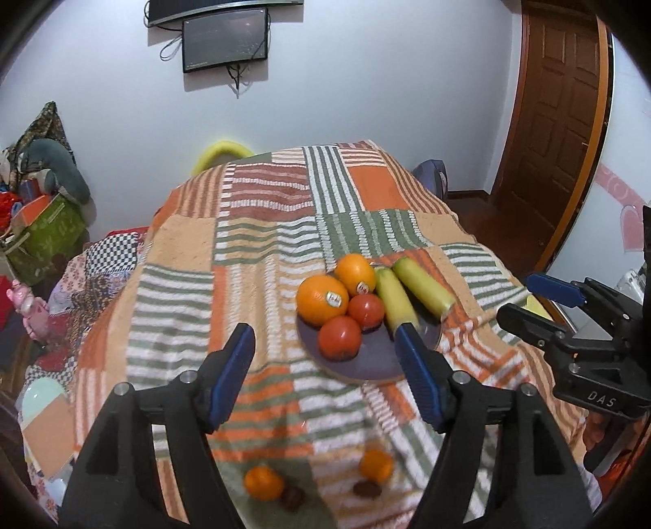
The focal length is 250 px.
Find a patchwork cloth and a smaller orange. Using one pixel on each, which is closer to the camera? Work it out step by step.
Patchwork cloth: at (234, 241), depth: about 41.9 cm
Smaller orange: at (353, 270), depth: about 32.2 cm
Compare the depths: 32.2 < 41.9
Closer to the camera: smaller orange
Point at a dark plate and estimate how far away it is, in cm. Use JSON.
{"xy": [376, 362], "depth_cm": 27.6}
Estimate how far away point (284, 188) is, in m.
0.526
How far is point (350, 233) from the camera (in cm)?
46.9
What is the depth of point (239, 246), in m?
0.414
